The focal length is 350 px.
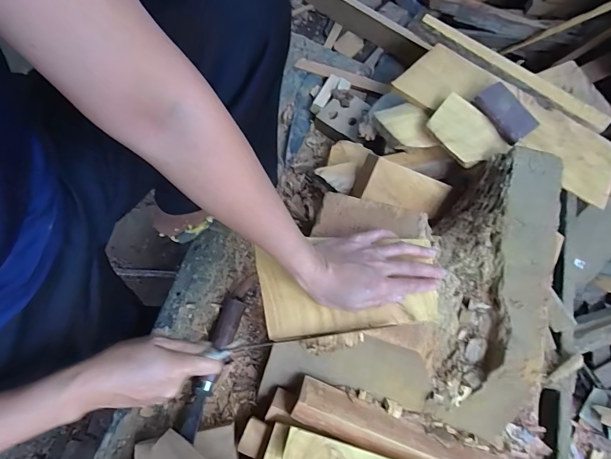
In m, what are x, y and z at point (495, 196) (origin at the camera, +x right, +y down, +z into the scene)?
(0.280, -0.048, 0.518)

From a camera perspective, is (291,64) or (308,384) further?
(291,64)

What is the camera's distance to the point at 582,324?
1070 millimetres

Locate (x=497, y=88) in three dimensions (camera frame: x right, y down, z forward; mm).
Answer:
(321, -235, 587)

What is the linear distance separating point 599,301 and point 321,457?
1.167 meters

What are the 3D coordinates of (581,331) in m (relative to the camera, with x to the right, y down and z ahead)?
(0.827, 0.306, 1.053)

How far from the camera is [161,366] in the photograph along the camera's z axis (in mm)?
364

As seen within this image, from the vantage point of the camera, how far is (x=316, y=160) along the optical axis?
68.3 centimetres

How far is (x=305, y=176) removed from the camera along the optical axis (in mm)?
663

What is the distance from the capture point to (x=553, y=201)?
0.500 metres

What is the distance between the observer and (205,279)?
23.71 inches

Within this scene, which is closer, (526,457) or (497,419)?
(497,419)

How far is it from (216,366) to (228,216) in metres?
0.187

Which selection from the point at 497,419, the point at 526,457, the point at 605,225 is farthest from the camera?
the point at 605,225

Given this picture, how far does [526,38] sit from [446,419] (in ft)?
4.836

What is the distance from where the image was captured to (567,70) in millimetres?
756

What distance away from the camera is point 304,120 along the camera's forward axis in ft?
2.294

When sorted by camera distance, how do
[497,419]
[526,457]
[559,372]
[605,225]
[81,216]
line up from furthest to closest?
[605,225] → [559,372] → [526,457] → [497,419] → [81,216]

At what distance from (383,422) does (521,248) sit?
29.4cm

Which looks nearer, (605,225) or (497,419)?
(497,419)

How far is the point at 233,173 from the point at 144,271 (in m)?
1.082

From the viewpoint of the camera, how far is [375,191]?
0.569 metres

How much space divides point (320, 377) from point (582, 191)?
0.541 metres
